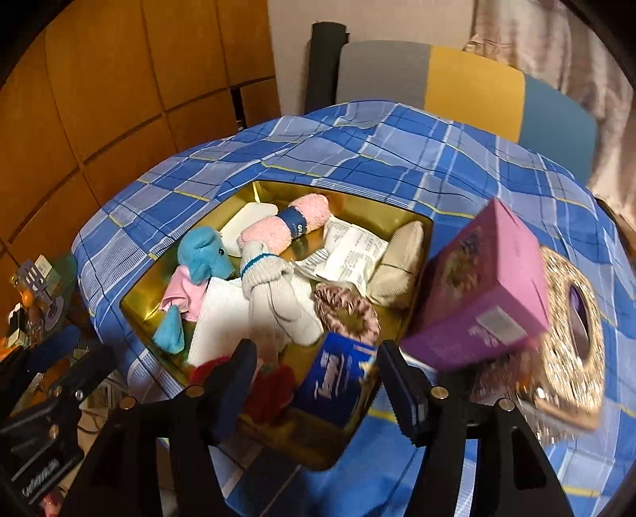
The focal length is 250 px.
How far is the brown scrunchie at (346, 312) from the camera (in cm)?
23.6
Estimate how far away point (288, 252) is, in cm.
30.8
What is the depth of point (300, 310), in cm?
22.7
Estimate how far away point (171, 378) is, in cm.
21.1
